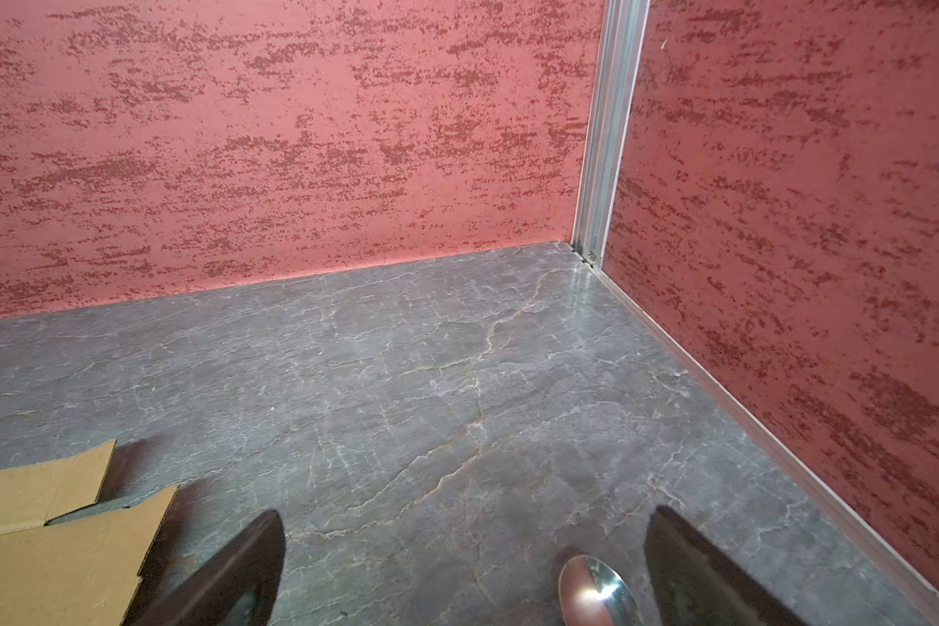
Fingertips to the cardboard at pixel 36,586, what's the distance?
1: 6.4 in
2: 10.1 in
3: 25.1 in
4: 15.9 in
2
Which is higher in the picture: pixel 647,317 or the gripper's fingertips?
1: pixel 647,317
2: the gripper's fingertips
1
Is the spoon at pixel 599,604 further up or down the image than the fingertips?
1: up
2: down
2
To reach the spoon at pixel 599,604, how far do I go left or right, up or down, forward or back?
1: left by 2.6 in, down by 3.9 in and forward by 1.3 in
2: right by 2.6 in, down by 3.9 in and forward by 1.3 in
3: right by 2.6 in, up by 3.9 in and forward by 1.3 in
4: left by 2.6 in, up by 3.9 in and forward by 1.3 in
2
